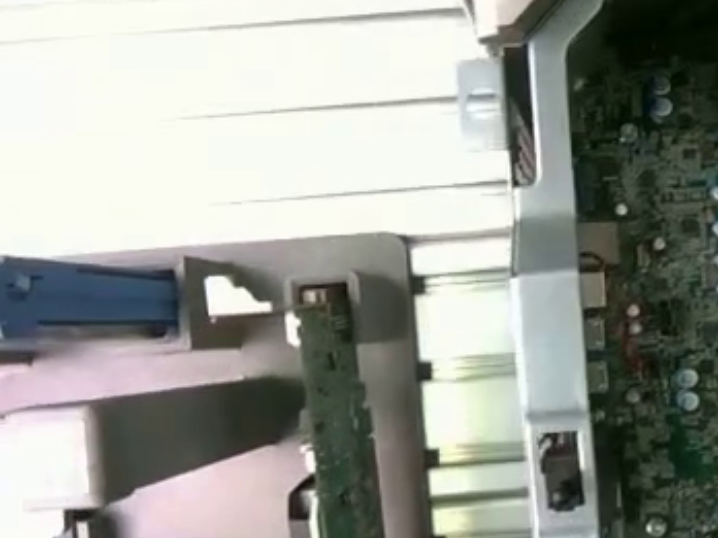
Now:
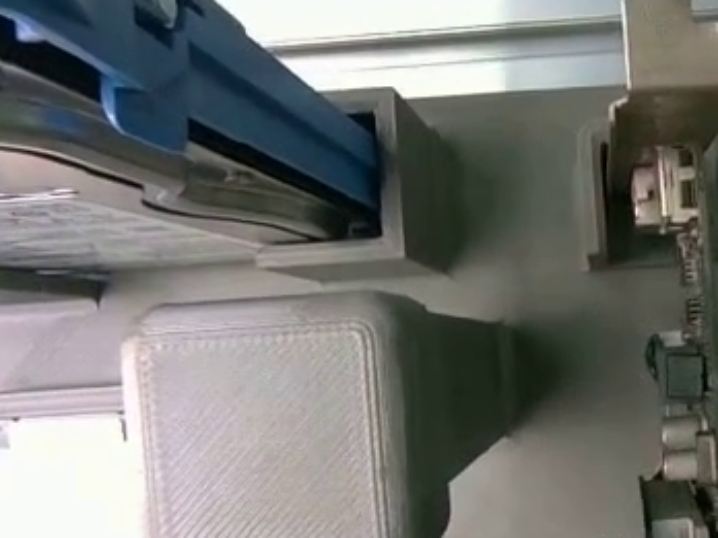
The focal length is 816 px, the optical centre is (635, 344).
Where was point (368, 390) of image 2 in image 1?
[86, 436]
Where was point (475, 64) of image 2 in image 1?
[259, 220]
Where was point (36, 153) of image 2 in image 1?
out of view
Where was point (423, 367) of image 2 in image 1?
[117, 426]
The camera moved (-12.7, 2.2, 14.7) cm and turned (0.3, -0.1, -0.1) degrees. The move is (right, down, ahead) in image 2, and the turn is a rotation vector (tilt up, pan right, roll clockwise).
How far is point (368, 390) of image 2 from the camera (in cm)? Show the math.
Match in image 1: (86, 436)
Lens distortion: too large to triangulate
Depth ≈ 7.7 cm
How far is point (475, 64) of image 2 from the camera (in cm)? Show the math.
Match in image 1: (259, 220)
Lens distortion: small
Without the rotation = (259, 220) rotated by (-0.3, 0.1, 0.1) degrees = (261, 224)
Parallax in x = 261 − 475 = -214 px
Pixels from centre = 261 − 635 = -374 px
Depth = (focal length × move right − pixels from centre × move ahead) / parallax = (816 × (-12.7) − (-374) × 14.7) / (-214) = (-10363.2 − (-5497.8)) / (-214) = -4865.4 / (-214) = 22.7 cm
